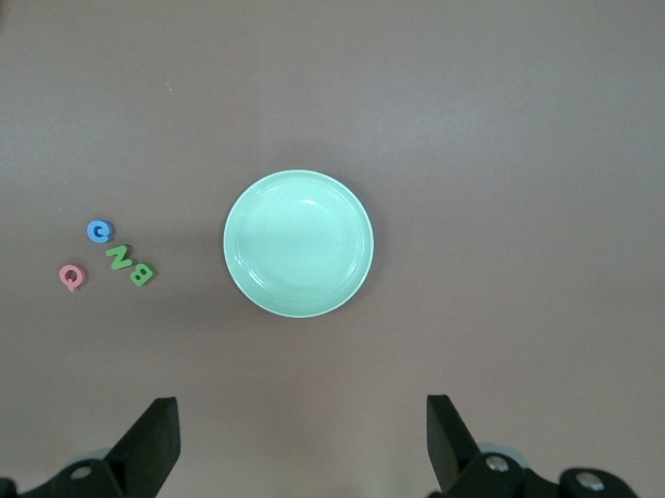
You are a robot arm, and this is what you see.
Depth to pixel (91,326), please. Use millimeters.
About 609 millimeters.
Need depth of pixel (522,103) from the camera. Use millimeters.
541 millimeters from the camera.
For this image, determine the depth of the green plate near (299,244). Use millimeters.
The green plate near (299,244) sits about 573 millimeters away.
